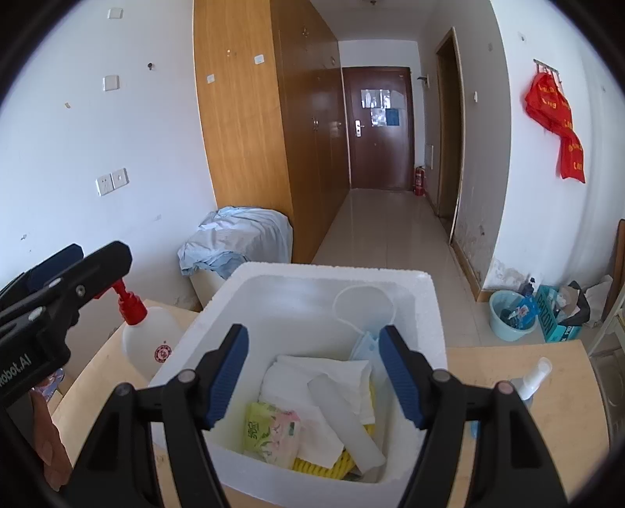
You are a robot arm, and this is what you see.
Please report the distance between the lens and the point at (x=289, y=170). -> 1356mm
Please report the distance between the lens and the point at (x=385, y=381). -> 183mm
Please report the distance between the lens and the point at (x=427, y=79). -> 2119mm
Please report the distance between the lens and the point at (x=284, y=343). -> 242mm
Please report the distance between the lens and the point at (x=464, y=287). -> 1471mm
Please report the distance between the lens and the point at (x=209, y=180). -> 1473mm
